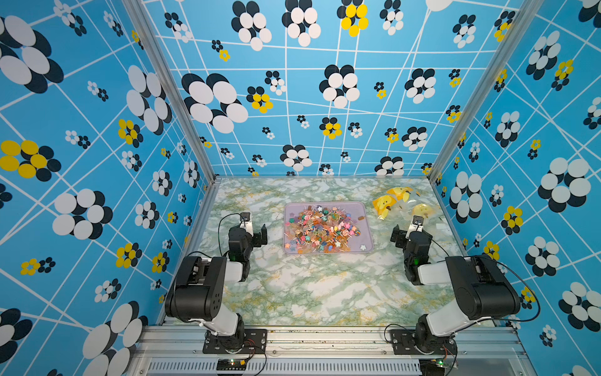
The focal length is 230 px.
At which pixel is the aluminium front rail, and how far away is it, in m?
(289, 352), 0.741 m
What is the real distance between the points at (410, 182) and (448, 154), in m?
0.214
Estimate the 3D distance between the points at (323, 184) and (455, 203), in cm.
63.2
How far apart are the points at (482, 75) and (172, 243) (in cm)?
136.6
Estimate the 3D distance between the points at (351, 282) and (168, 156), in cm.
86.2
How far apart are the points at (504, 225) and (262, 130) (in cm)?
102.0
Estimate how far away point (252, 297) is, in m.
0.845
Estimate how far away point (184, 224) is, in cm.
103.2
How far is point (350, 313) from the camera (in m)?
0.812
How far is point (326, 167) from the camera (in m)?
1.234
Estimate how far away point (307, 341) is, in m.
0.768
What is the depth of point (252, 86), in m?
0.904
